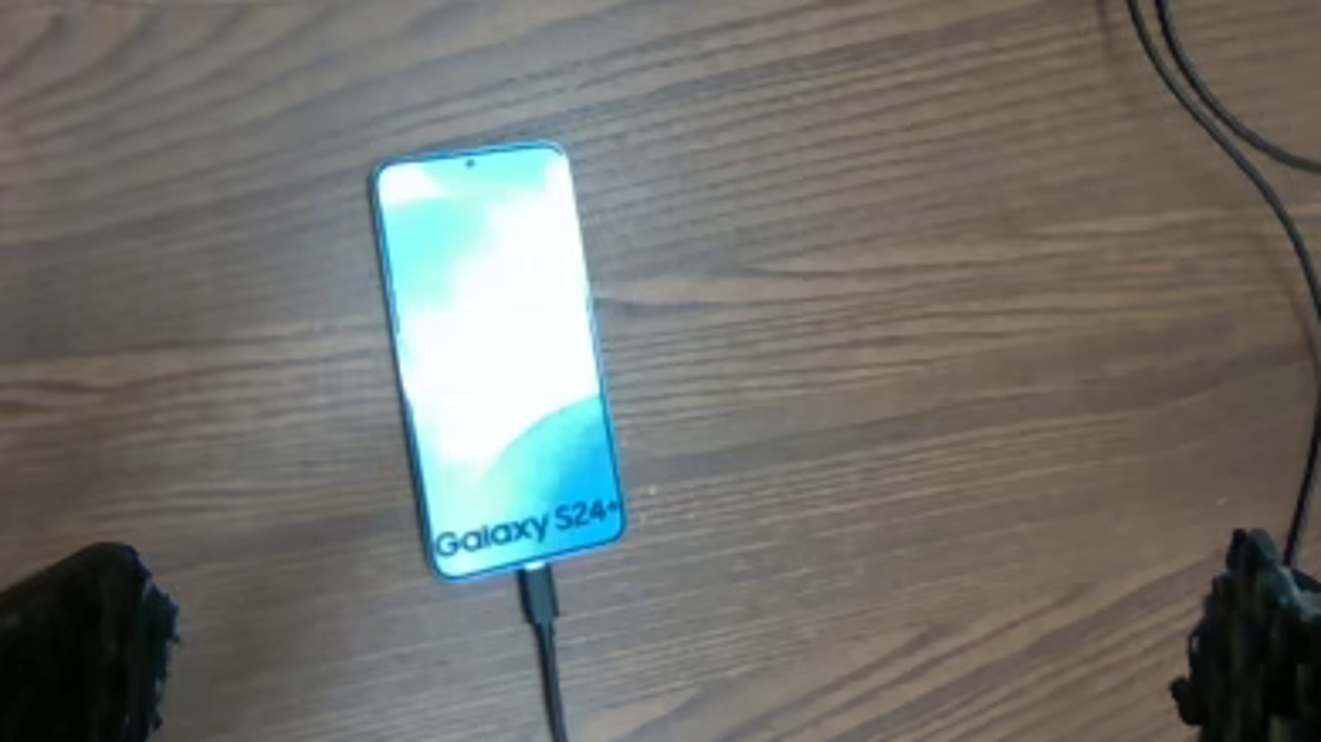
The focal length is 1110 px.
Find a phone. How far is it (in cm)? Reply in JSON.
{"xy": [479, 221], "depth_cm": 42.4}
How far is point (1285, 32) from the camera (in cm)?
58.5
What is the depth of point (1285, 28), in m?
0.586
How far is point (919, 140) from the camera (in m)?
0.502
